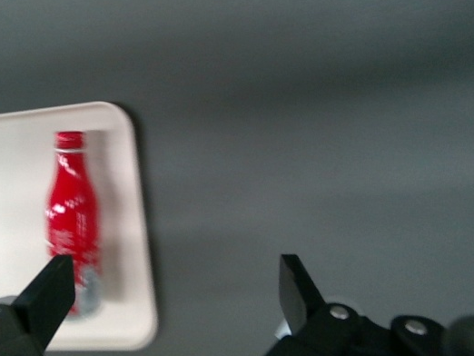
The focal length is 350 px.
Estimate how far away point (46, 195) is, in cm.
38.1
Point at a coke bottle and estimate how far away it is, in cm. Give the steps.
Pixel: (73, 204)
Endpoints: (68, 131), (76, 315)
Size in pixels = sqrt((76 - 68)^2 + (315 - 131)^2) = 184 px
Actual size: about 18.7 cm
Distance from the camera = focal length * actual size / size in pixels = 350 * 18.7 / 184 = 35.6 cm
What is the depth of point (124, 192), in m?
0.37
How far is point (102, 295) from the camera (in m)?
0.37
